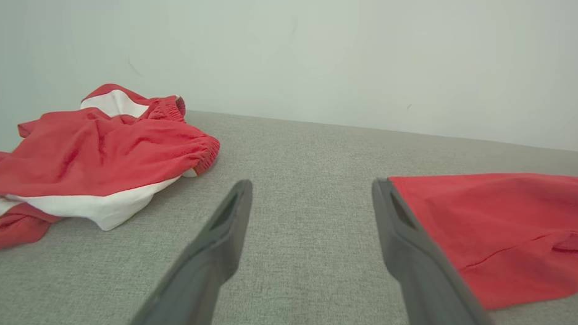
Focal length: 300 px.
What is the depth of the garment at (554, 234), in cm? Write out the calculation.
True size: about 10.7 cm
Edges: (545, 175), (565, 296)
Apparent size = sqrt((565 - 545)^2 + (296 - 175)^2) = 123 px
Distance = focal length * true size / apparent size = 300 * 10.7 / 123 = 26.1 cm
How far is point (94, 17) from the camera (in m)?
0.544
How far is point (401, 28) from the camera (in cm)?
57.7
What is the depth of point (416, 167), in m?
0.371
